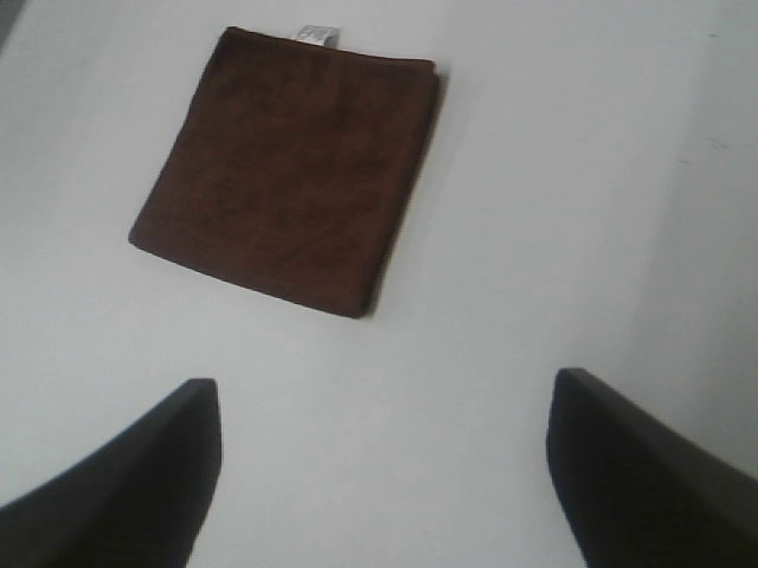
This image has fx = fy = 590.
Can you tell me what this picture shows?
A folded brown cloth with a small white tag lies on a plain pale surface, with two dark gripper fingers at the bottom corners of the view.

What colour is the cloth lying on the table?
Dark brown

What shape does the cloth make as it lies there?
It makes a roughly square shape with slightly rounded corners.

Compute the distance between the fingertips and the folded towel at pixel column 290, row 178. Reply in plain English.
25.3 cm in a straight line.

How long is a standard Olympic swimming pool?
An Olympic swimming pool is 50 metres long.

